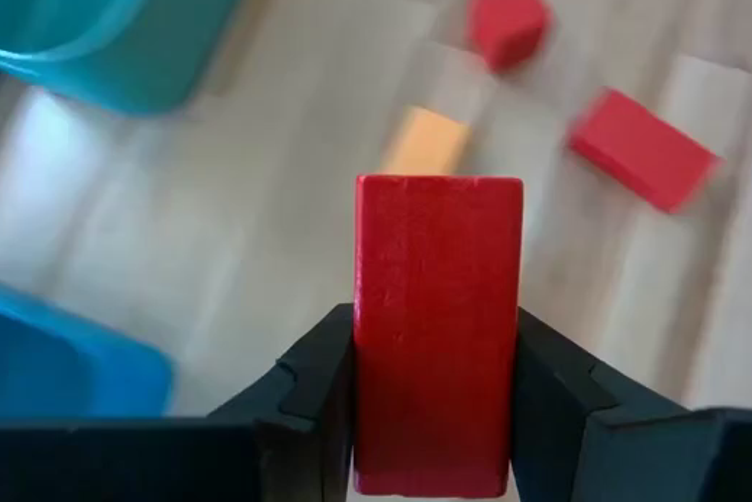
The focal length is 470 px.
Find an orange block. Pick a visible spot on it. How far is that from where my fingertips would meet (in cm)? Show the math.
Where the fingertips would meet: pixel (426, 329), depth ≈ 11.0 cm
Orange block: pixel (432, 135), depth ≈ 22.5 cm
Forward = object depth - fingertip depth = 22.5 - 11.0 = 11.5 cm
Right of the fingertips ≈ 1.4 cm
Down from the fingertips ≈ -7.2 cm
Straight-line distance = √(forward² + right² + down²) = √(11.5² + 1.4² + (-7.2)²) = 13.6 cm
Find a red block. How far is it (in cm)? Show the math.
Pixel: (439, 222)
Edges: (354, 335), (514, 338)
Size in pixels = √((514 - 354)² + (338 - 335)²) = 160 px
True size ≈ 2.9 cm
Depth = focal length × true size / size in pixels = 470 × 2.9 / 160 = 8.5 cm
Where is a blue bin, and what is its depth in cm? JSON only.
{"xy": [18, 363], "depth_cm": 23.9}
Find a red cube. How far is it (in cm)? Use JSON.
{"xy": [510, 12], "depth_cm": 21.9}
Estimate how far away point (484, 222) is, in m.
0.083
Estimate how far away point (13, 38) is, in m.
0.267
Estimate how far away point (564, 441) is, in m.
0.068
